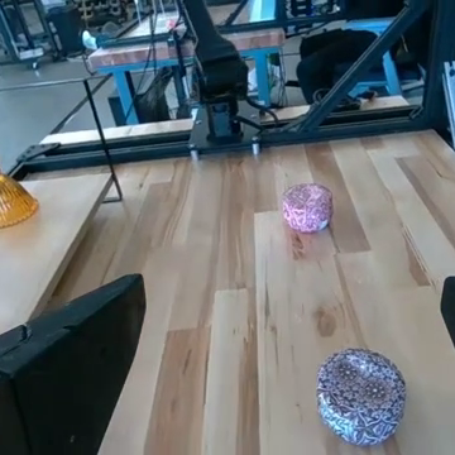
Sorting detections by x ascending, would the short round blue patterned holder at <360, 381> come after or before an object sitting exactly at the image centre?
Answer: After.
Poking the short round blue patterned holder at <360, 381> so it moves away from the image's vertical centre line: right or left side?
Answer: Left.
